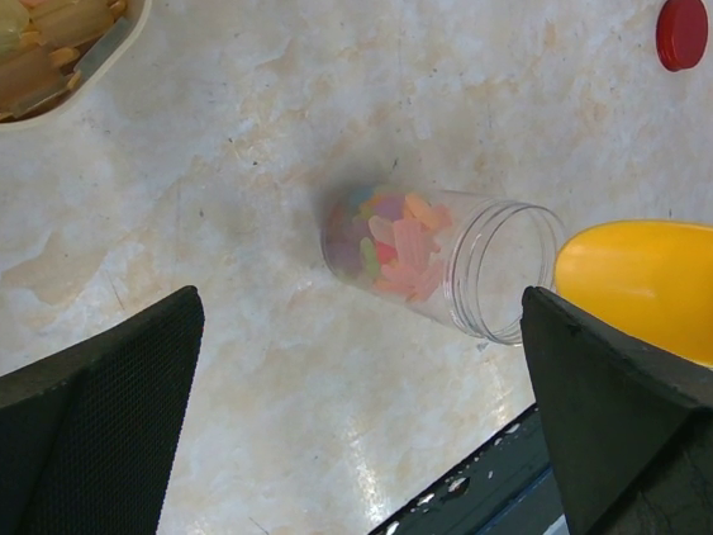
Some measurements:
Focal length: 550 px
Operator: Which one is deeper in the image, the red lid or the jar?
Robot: the red lid
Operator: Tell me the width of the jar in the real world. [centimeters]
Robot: 5.9 centimetres
